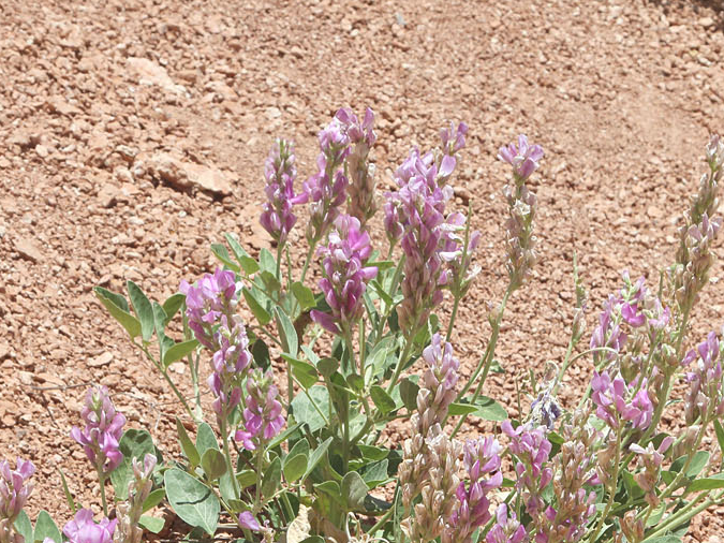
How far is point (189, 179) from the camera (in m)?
4.70
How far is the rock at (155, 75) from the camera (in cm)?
503.5
